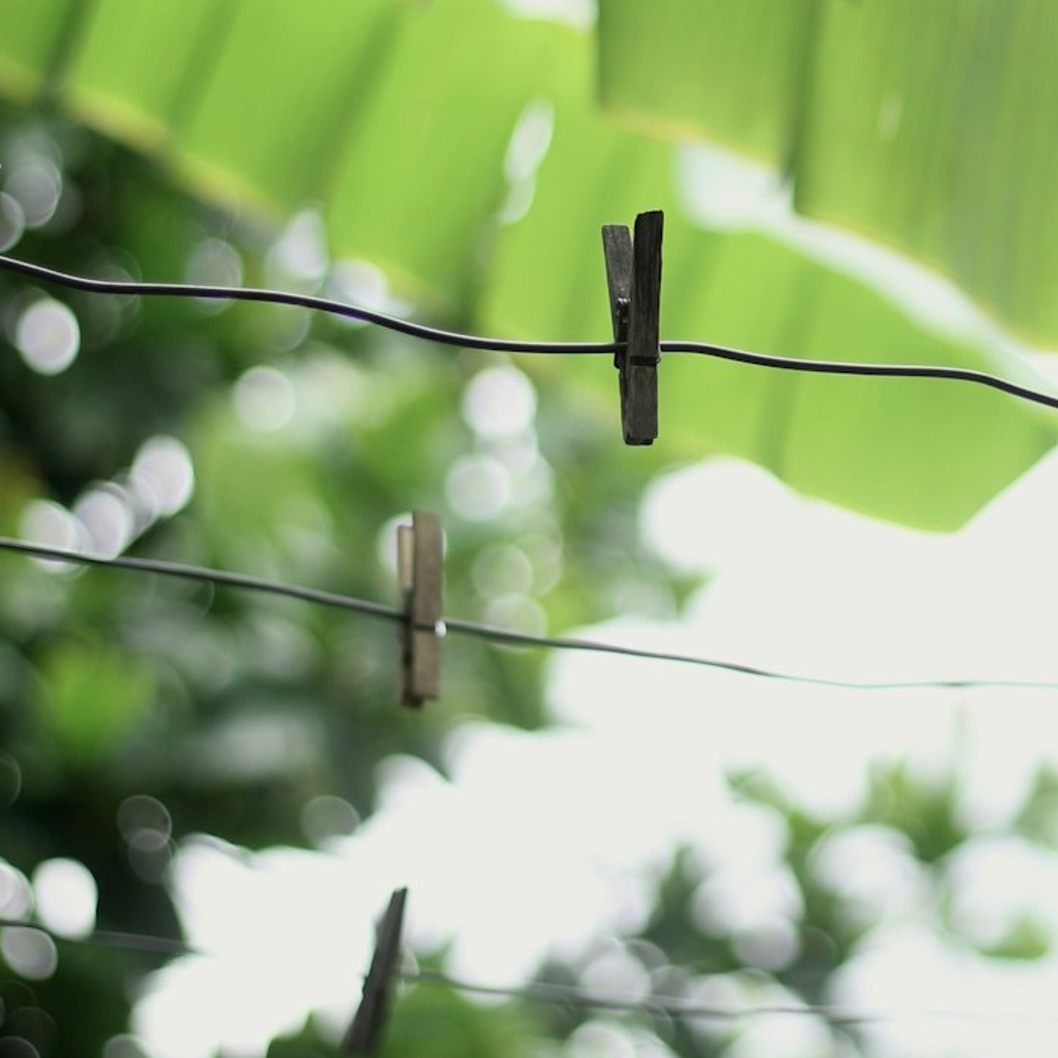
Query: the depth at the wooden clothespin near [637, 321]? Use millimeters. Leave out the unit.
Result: 833
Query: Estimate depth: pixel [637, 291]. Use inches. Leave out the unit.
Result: 32.8
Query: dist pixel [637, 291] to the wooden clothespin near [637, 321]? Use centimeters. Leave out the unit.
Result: 0.9
